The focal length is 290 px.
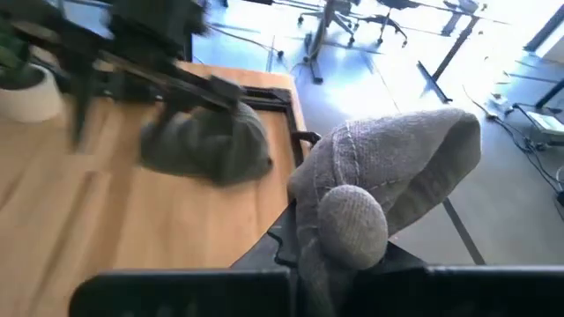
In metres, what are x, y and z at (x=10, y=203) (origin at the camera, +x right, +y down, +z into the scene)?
(-0.448, 0.073, 0.455)

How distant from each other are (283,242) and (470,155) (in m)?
0.096

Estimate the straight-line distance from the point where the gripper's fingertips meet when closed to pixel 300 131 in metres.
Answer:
0.595

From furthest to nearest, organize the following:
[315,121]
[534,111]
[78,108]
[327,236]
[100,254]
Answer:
[534,111], [315,121], [100,254], [78,108], [327,236]

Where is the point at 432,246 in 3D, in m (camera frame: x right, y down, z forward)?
(0.831, 0.496, 1.604)

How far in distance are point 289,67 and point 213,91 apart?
7.989 feet

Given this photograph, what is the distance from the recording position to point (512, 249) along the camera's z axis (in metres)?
1.676

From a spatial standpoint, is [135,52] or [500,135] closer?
[135,52]

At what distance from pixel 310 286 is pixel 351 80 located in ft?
9.056

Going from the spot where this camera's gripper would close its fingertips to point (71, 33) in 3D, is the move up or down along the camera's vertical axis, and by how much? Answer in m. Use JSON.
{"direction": "up", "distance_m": 0.115}

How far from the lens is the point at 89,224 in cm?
46.1

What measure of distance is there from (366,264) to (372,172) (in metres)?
0.028

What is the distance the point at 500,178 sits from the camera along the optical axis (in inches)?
82.79

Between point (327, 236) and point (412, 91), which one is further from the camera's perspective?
point (412, 91)

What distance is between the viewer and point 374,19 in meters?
3.465

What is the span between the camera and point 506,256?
1632mm

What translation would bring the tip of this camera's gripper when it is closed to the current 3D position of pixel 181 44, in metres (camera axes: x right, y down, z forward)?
(-0.097, -0.114, 0.125)

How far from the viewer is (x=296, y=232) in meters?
0.074

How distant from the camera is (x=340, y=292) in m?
0.064

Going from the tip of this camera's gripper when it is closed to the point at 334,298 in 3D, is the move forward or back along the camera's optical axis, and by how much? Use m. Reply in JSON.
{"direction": "back", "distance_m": 0.046}

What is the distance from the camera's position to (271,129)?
2.355ft

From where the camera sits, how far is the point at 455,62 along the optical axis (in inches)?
128.71

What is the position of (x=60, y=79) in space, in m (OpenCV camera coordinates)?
(-0.499, -0.175, 0.618)

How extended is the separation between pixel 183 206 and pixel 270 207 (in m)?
0.163

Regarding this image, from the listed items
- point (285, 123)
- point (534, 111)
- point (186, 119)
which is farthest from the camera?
point (534, 111)

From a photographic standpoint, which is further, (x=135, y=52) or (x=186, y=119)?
(x=186, y=119)

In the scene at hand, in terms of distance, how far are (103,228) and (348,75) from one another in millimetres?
2573
